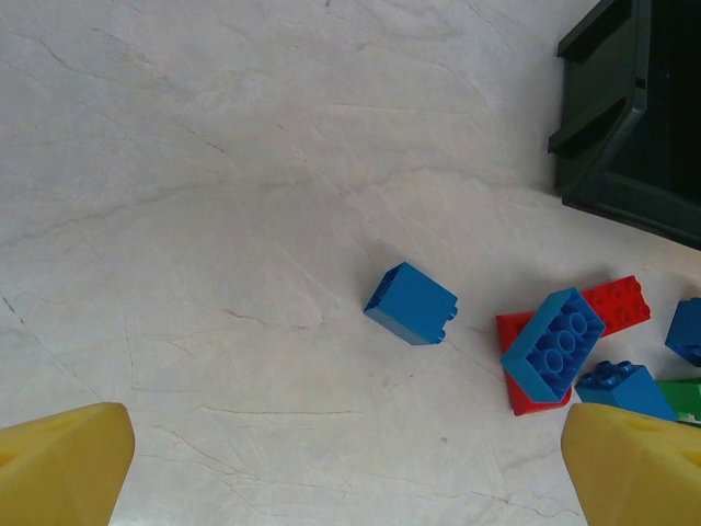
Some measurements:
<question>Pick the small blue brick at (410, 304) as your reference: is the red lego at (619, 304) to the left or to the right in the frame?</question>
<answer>right</answer>
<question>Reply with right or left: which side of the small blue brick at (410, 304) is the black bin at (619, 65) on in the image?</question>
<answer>right</answer>
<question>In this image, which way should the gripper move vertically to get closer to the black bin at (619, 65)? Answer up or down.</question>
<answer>up</answer>
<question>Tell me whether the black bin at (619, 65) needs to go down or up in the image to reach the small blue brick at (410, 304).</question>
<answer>down</answer>
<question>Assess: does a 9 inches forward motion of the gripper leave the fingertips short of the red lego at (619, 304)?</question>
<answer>no</answer>
